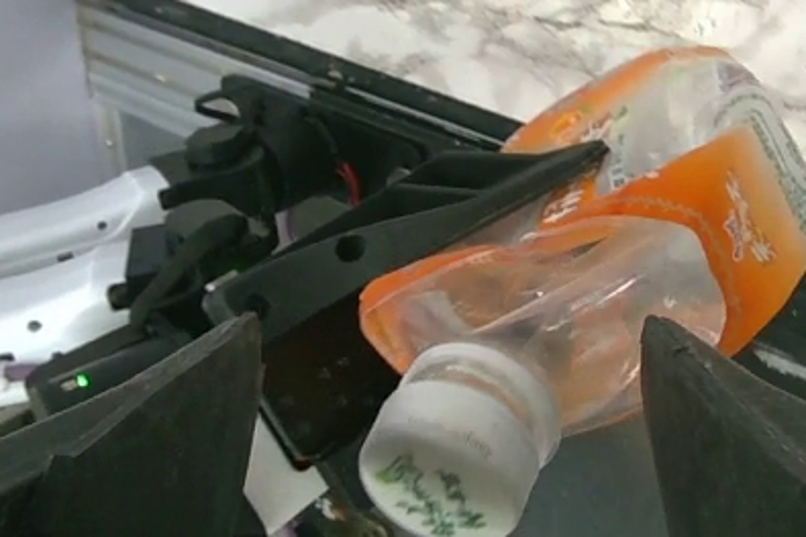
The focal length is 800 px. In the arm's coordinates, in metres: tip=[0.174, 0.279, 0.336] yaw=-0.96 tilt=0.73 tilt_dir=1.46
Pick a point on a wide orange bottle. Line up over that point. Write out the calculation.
Wide orange bottle: pixel (511, 329)
Spot straight below the gripper: (448, 337)
Gap right in the picture ≈ 0.003 m
Gap up in the picture ≈ -0.006 m
Picture right, in the arm's axes = (cos(yaw), sin(yaw)) = (cos(-0.96), sin(-0.96)) = (0.574, -0.819)
Picture up, in the arm's axes = (-sin(yaw), cos(yaw)) = (0.819, 0.574)
Move = gap right · picture right + gap up · picture up = 0.003 · (0.574, -0.819) + (-0.006) · (0.819, 0.574) = (-0.003, -0.006) m
Target = tip + move = (0.174, 0.279) + (-0.003, -0.006) = (0.171, 0.273) m
Distance to move = √((-0.003)² + (-0.006)²) = 0.007 m
Lined up already (within 0.02 m)? 0.007 < 0.02, so yes
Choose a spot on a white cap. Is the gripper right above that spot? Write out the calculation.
White cap: pixel (454, 462)
Spot straight below the gripper: (448, 337)
Gap right in the picture ≈ 0.015 m
Gap up in the picture ≈ -0.008 m
Picture right, in the arm's axes = (cos(yaw), sin(yaw)) = (cos(-0.96), sin(-0.96)) = (0.574, -0.819)
Picture up, in the arm's axes = (-sin(yaw), cos(yaw)) = (0.819, 0.574)
Move = gap right · picture right + gap up · picture up = 0.015 · (0.574, -0.819) + (-0.008) · (0.819, 0.574) = (0.002, -0.017) m
Target = tip + move = (0.174, 0.279) + (0.002, -0.017) = (0.176, 0.262) m
Distance to move = √(0.002² + (-0.017)²) = 0.017 m
Lined up (within 0.02 m)? 0.017 < 0.02, so yes
